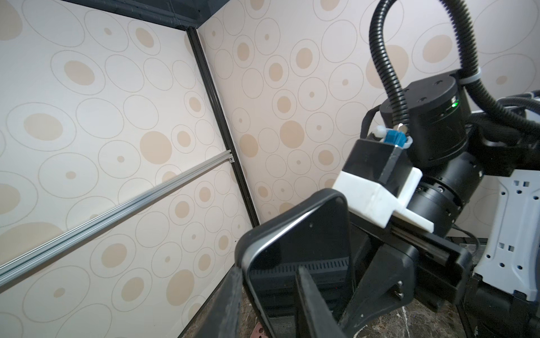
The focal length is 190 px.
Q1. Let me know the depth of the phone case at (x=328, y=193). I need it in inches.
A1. 4.4 inches, roughly.

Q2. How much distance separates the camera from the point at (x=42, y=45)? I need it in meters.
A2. It's about 0.446 meters away.

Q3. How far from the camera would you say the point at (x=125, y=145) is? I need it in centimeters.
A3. Approximately 56.8 centimeters.

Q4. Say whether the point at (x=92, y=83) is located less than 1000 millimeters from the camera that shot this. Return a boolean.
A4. True

